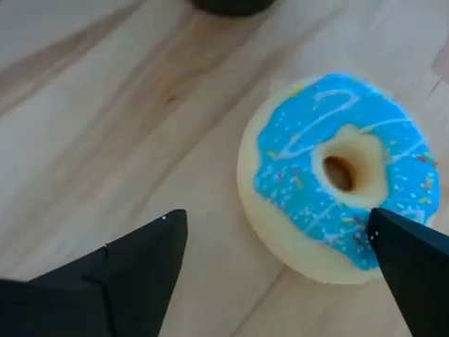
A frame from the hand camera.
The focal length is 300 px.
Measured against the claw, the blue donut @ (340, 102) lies right.
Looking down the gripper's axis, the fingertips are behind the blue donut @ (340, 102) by 2.2cm.
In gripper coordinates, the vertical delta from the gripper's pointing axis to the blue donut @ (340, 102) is 4.1cm up.
